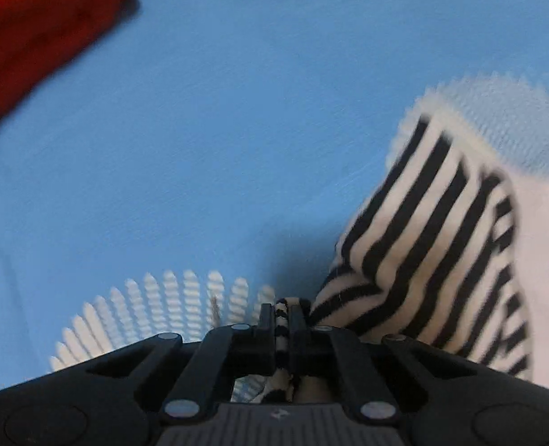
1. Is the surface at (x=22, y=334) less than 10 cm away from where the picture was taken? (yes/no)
No.
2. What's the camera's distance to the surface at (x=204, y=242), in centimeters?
20.8 cm.
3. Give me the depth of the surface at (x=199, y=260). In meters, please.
0.205 m.
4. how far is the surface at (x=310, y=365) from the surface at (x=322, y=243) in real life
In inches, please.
4.2 in.
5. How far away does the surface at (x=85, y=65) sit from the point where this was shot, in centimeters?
28.7 cm.
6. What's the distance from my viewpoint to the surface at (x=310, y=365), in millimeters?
97 mm.
